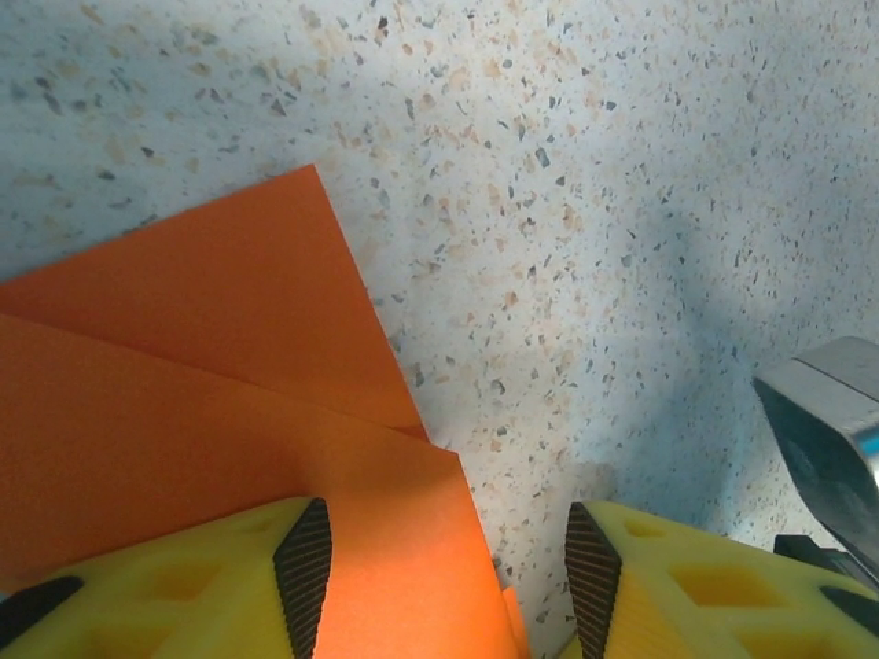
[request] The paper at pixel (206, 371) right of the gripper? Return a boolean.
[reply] False
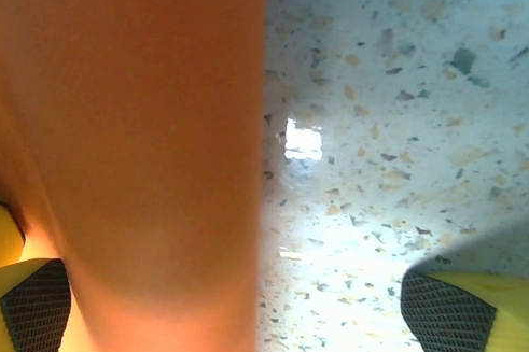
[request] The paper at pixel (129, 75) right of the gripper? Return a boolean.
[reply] False
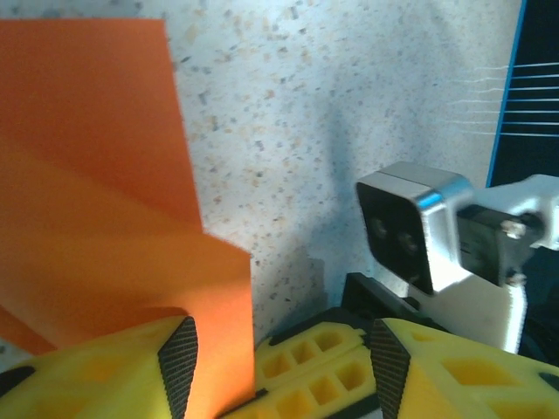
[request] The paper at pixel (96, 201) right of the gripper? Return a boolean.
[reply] False
